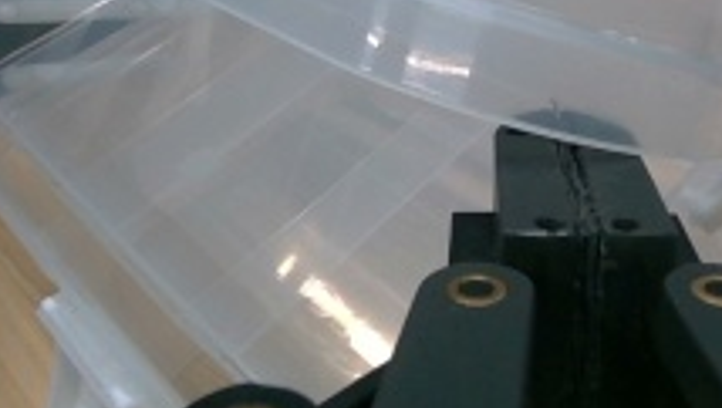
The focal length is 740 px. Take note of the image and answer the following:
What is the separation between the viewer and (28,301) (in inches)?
16.61

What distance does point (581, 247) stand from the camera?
0.082 meters

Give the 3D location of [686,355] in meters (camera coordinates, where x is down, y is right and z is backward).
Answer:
(0.014, 0.030, -0.066)

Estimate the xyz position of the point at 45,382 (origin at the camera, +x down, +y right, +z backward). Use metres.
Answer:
(0.080, -0.141, -0.379)

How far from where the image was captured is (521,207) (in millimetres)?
88

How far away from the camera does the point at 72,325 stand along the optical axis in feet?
0.861

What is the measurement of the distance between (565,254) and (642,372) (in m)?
0.016

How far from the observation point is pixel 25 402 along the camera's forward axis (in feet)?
1.227

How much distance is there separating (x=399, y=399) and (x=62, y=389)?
25.0cm

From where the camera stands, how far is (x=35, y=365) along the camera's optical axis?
389mm

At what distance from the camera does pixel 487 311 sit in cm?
7.1

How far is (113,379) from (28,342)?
0.179m

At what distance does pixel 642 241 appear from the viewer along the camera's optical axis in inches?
3.12

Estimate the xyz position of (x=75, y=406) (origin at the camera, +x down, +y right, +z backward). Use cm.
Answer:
(6.8, -9.6, -28.3)

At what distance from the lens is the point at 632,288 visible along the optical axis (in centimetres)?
8.0
